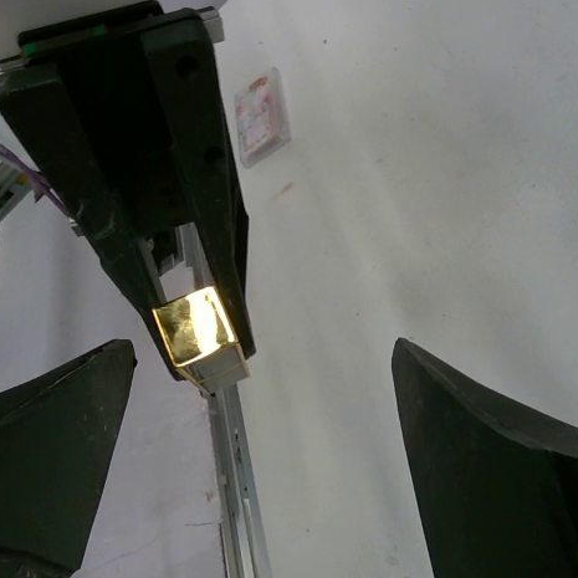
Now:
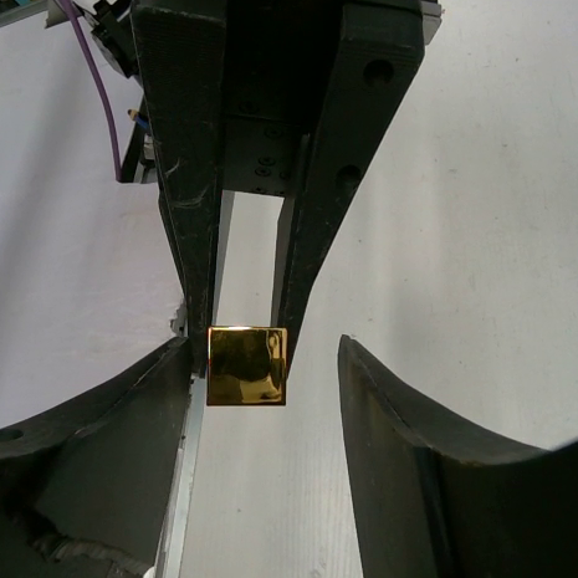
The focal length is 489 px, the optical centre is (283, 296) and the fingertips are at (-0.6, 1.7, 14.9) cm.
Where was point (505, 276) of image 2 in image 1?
[453, 225]
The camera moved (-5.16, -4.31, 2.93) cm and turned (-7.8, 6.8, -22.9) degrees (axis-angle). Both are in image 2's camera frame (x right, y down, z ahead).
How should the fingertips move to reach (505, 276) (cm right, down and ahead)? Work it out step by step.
Match in image 1: (453, 225)
Lens distortion: small
With the camera's turn undone = (453, 225) rotated by (7.8, -6.8, 22.9) degrees = (421, 221)
Parallax in x = 421 − 505 = -84 px
Pixels from centre = 421 − 283 = 138 px
Depth = (focal length × move right − pixels from centre × move ahead) ÷ parallax = (489 × (-5.16) − 138 × 2.93) ÷ (-84) = (-2523.24 − 404.34) ÷ (-84) = -2927.58 ÷ (-84) = 34.9 cm
Right of the camera = (x − centre x) × depth ÷ focal length = (505 − 283) × 34.9 ÷ 489 = 15.8 cm
Down from the camera = (y − centre y) × depth ÷ focal length = (276 − 296) × 34.9 ÷ 489 = -1.4 cm
From the fingertips = (right, down, depth) − fingertips = (15.8, -1.4, 34.9) − (-0.6, 1.7, 14.9) = (16.4, -3.1, 20.0) cm
If I closed now, would that point be between the fingertips? no
